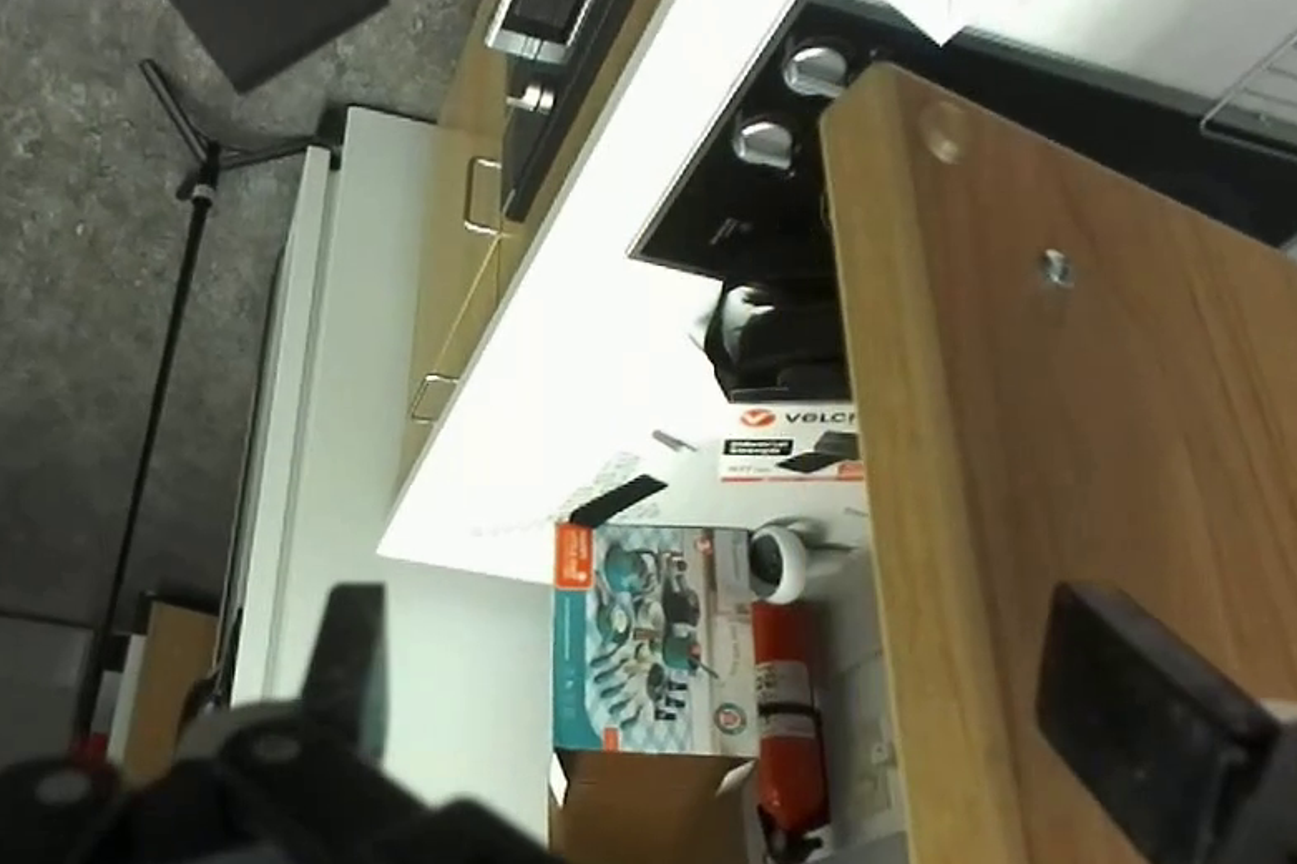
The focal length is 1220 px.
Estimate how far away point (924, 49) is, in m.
0.844
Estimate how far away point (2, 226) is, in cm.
261.4
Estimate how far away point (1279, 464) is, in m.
0.225
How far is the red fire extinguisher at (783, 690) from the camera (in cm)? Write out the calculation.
Actual size ≈ 28.4 cm
Endpoints: (776, 605), (795, 834)
Size in pixels = √((795 − 776)² + (834 − 605)²) = 230 px
Depth = focal length × actual size ÷ size in pixels = 1220 × 28.4 ÷ 230 = 150.6 cm
